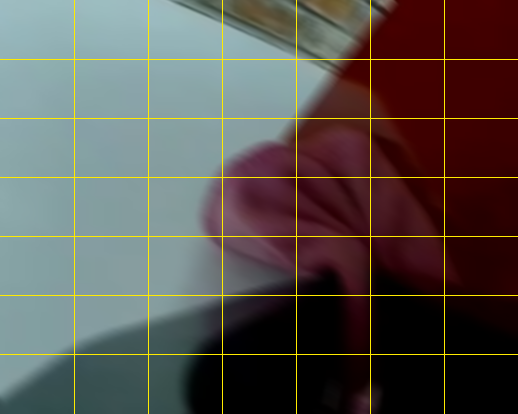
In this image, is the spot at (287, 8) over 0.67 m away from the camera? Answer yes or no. no
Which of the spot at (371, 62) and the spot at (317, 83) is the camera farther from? the spot at (317, 83)
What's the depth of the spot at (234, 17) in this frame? 0.317 m
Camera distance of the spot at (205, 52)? 0.287 m
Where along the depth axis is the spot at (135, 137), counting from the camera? 0.219 m
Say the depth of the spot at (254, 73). 0.317 m
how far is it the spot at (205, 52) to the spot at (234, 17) 0.083 m
